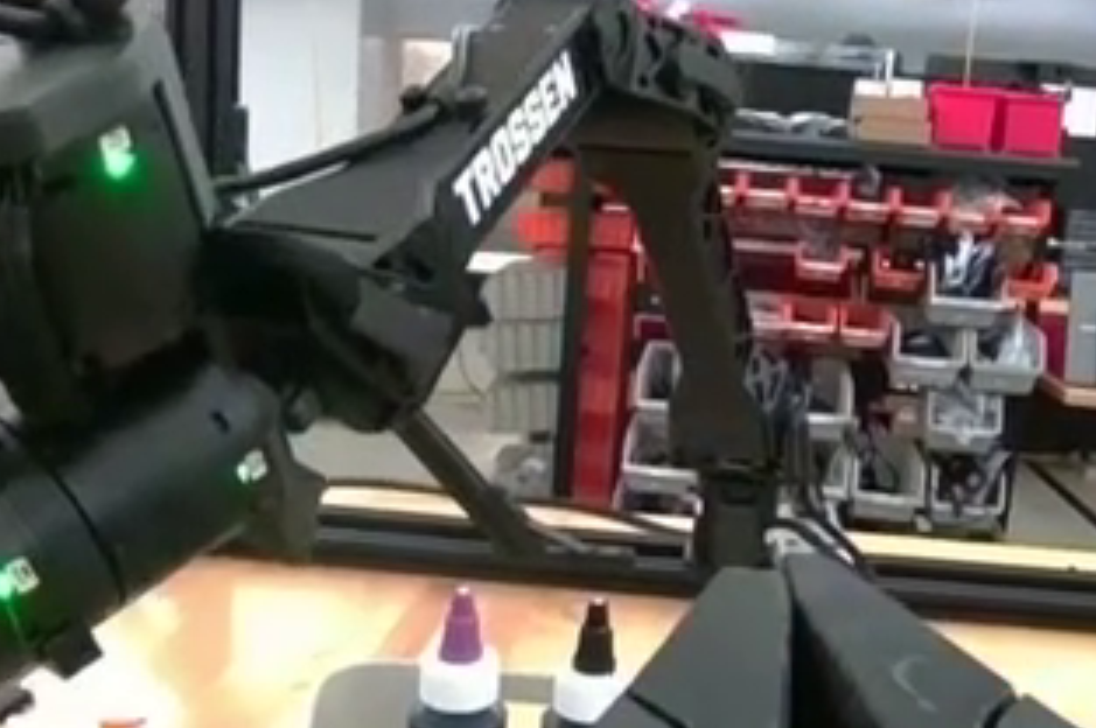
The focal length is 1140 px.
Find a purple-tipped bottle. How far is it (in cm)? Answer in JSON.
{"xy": [460, 722], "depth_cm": 38.5}
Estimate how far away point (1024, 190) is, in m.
2.248
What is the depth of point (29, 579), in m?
0.243
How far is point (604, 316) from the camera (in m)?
2.581
